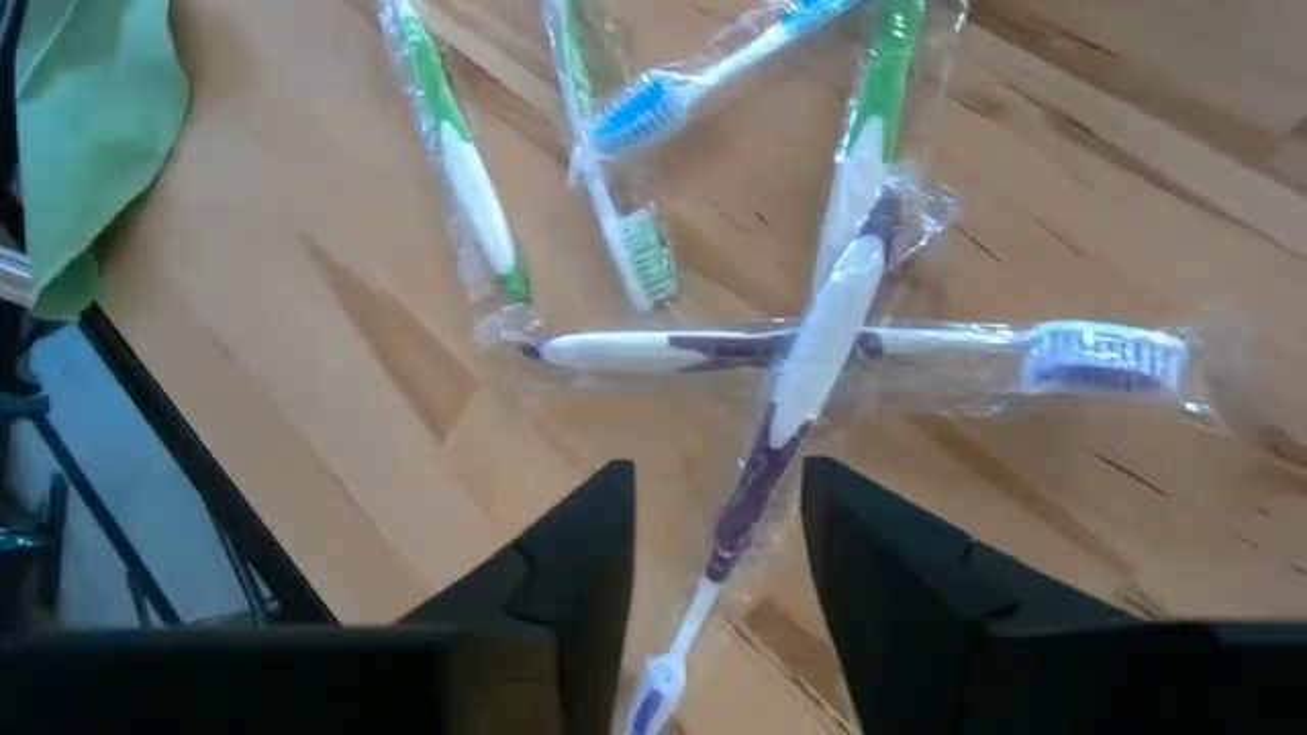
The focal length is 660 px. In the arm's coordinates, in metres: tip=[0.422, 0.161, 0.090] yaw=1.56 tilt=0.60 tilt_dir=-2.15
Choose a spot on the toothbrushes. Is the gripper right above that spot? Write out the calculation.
Toothbrushes: at (819, 350)
Where the gripper would land: (861, 420)
Offset right in the image ≈ -0.006 m
Offset up in the image ≈ 0.020 m
Image right, in the arm's axes = (cos(yaw), sin(yaw)) = (cos(1.56), sin(1.56)) = (0.011, 1.000)
Image up, in the arm's axes = (-sin(yaw), cos(yaw)) = (-1.000, 0.011)
Move = offset right × image right + offset up × image up = -0.006 × (0.011, 1.000) + 0.020 × (-1.000, 0.011) = (-0.020, -0.006) m
Target = tip + move = (0.422, 0.161) + (-0.020, -0.006) = (0.402, 0.155) m
Distance to move = √((-0.020)² + (-0.006)²) = 0.021 m
Lined up (within 0.02 m)? 0.021 ≥ 0.02, so no
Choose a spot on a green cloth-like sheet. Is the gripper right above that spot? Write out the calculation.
Green cloth-like sheet: at (92, 123)
Where the gripper would land: (861, 420)
Offset right in the image ≈ -0.379 m
Offset up in the image ≈ 0.130 m
Image right, in the arm's axes = (cos(yaw), sin(yaw)) = (cos(1.56), sin(1.56)) = (0.011, 1.000)
Image up, in the arm's axes = (-sin(yaw), cos(yaw)) = (-1.000, 0.011)
Move = offset right × image right + offset up × image up = -0.379 × (0.011, 1.000) + 0.130 × (-1.000, 0.011) = (-0.134, -0.378) m
Target = tip + move = (0.422, 0.161) + (-0.134, -0.378) = (0.288, -0.217) m
Distance to move = √((-0.134)² + (-0.378)²) = 0.401 m
Lined up (within 0.02 m)? 0.401 ≥ 0.02, so no
